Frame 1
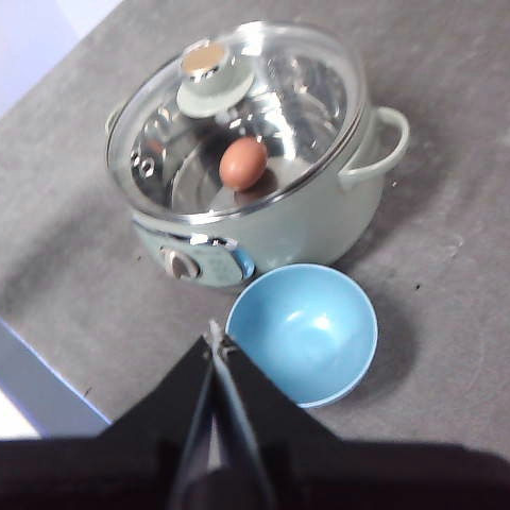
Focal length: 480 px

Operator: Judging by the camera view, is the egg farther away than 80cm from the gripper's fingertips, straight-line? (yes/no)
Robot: no
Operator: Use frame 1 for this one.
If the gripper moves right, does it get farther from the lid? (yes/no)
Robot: no
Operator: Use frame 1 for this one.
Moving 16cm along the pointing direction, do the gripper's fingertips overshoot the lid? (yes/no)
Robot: no
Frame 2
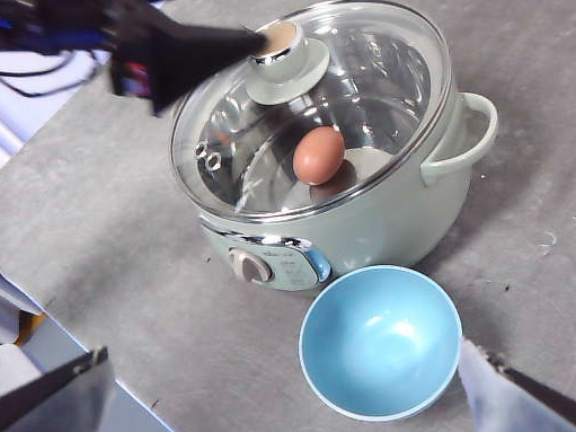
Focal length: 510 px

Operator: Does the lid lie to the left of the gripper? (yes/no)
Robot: no
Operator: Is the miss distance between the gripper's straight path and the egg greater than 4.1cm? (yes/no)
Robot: no
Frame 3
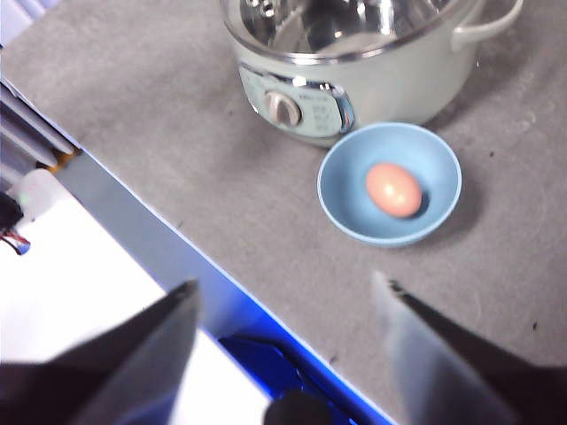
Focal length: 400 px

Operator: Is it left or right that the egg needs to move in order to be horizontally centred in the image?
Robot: left
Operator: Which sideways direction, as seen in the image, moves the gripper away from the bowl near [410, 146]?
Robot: left
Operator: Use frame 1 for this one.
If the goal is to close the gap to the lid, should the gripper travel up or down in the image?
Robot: up
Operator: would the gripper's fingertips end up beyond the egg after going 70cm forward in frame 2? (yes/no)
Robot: yes
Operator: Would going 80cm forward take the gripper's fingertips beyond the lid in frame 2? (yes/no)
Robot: yes
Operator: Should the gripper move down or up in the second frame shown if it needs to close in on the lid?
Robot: up
